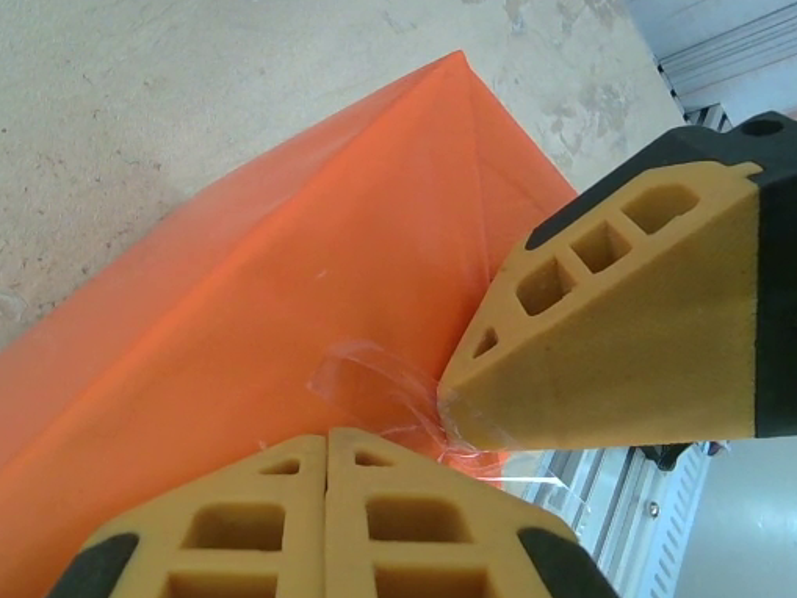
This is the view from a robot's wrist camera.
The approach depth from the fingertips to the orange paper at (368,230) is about 2.9 cm.
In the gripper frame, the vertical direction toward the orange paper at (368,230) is up.
